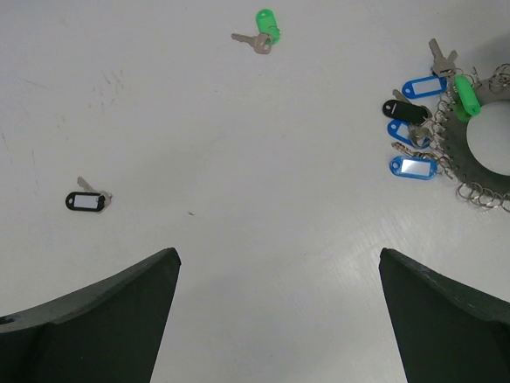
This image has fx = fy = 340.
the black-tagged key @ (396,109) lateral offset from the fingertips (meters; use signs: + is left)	-0.13
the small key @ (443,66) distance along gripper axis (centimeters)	29
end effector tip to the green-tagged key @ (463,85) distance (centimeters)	33
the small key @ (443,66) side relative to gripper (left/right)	right
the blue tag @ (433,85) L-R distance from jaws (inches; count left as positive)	-7
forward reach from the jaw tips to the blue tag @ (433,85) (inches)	11
